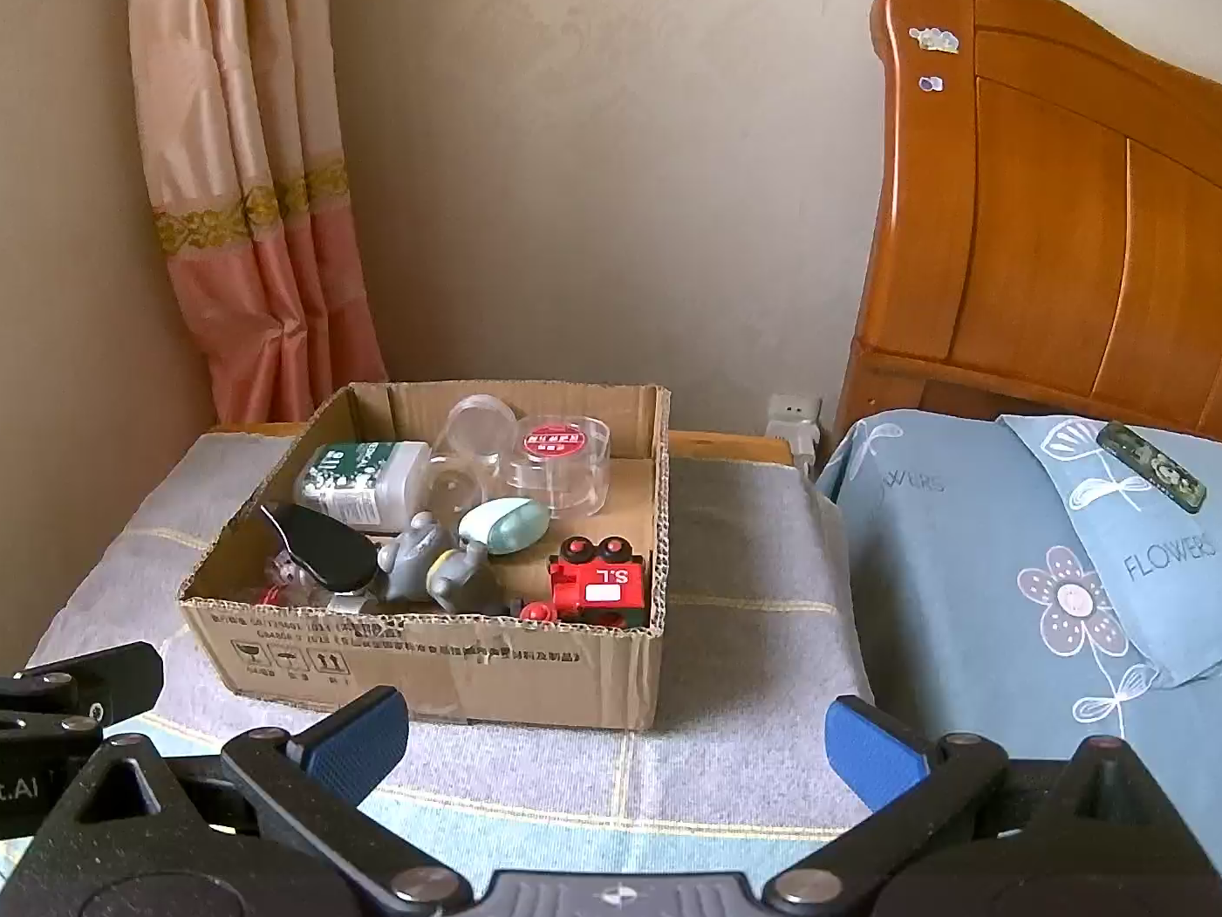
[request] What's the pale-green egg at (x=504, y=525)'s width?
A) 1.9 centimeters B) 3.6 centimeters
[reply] B
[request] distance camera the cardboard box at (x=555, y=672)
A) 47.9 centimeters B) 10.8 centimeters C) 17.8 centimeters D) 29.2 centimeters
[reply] D
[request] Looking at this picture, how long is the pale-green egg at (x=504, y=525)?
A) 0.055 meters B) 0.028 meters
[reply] A
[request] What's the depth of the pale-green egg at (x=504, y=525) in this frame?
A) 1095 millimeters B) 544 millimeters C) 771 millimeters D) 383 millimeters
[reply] D
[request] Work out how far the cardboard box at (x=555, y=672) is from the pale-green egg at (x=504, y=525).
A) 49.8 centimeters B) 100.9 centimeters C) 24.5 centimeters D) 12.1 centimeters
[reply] D
